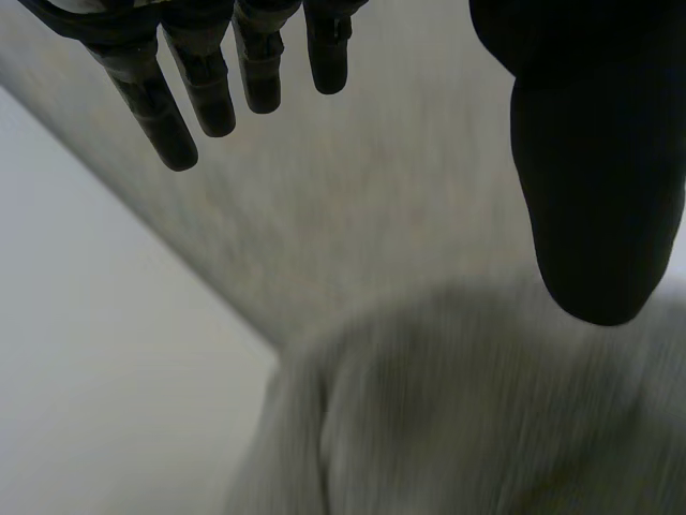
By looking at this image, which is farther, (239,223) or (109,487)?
(239,223)

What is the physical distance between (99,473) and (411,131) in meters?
0.541

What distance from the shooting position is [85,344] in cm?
48.0

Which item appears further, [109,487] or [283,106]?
[283,106]

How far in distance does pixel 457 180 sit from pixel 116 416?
50.4cm

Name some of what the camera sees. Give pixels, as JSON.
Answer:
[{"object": "grey-green cloth", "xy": [461, 407]}]

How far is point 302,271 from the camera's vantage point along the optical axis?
58.2 centimetres

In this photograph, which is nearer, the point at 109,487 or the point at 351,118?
the point at 109,487

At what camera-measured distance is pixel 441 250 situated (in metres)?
0.575

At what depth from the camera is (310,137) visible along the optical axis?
1.805 feet

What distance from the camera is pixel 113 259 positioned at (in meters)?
0.523

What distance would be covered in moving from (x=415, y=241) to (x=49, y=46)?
53.5 centimetres

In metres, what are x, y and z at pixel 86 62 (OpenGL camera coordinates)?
(-0.332, 0.255, -0.536)

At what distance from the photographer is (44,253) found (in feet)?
1.621

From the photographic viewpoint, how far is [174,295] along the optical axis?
54.0 cm

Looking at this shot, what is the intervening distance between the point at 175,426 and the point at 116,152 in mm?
360

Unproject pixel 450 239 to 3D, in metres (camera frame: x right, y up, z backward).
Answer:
(0.145, 0.029, -0.573)

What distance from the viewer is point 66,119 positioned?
549mm
